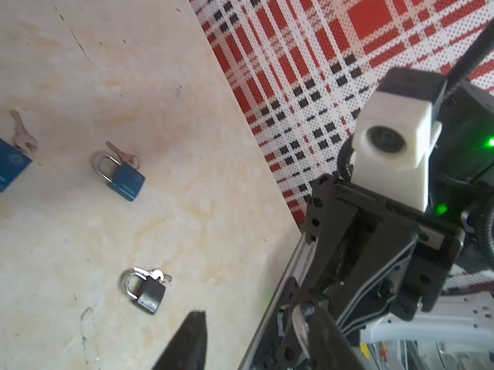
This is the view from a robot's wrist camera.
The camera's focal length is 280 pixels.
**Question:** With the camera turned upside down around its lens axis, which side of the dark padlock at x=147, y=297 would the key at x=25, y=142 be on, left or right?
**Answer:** Right

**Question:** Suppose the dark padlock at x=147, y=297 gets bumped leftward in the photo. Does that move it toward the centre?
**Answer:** No

